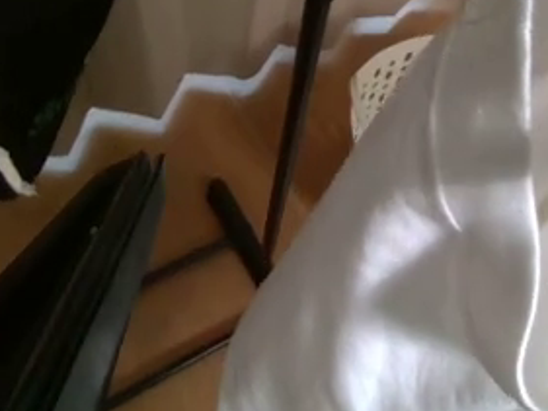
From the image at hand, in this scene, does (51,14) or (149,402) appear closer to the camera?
(51,14)

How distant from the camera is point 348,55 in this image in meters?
1.452

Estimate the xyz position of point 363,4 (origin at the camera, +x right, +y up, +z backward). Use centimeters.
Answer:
(19.6, 43.5, -134.8)

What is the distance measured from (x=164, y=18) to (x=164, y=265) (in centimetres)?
43.5

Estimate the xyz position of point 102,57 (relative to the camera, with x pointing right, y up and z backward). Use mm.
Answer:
(-286, 252, -1110)

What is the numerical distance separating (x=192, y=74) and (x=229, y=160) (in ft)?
0.647

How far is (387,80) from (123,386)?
0.685 m

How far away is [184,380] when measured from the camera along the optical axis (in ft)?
3.608

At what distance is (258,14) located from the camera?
1.170 meters

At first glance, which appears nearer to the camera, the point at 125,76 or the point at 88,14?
the point at 88,14

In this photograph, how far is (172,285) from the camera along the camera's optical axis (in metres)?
1.176

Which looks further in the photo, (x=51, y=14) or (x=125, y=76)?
(x=125, y=76)

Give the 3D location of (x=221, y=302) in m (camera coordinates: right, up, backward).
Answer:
(-0.091, -0.175, -1.166)

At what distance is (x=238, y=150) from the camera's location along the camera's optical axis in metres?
1.316

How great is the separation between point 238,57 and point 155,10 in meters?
0.270

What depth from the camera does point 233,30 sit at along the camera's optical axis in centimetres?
120.5

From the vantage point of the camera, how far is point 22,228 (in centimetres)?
120.1

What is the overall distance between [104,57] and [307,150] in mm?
436

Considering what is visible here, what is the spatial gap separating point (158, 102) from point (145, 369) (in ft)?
1.649

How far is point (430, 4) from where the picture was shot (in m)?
1.516

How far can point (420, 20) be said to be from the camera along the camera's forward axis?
1.517m
